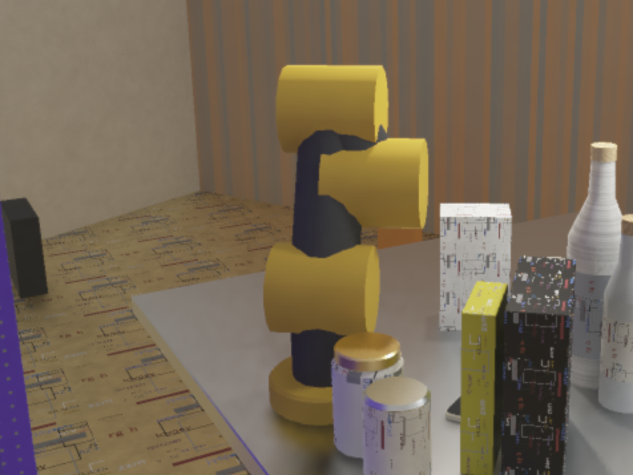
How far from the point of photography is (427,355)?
4.025ft

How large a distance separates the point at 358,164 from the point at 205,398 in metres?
0.356

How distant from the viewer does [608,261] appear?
3.476ft

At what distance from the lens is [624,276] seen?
3.330 feet

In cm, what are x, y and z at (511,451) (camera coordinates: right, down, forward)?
(19.4, 21.4, 90.7)

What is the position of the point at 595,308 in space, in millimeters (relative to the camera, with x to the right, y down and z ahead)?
(335, 86, 1080)

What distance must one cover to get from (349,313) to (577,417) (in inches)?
11.66

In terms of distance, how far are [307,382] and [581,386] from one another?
341 mm

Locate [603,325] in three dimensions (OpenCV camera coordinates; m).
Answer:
(0.336, 0.104, 1.051)

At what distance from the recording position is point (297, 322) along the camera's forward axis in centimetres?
105.4

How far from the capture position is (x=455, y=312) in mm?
1289

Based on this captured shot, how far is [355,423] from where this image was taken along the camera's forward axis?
0.976 metres

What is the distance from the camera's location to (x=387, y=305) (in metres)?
1.401

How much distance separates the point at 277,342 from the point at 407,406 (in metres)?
0.461

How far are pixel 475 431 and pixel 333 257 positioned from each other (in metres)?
0.254

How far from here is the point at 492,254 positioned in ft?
4.116

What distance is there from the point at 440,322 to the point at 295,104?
412mm

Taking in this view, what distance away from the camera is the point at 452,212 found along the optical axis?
1265 mm
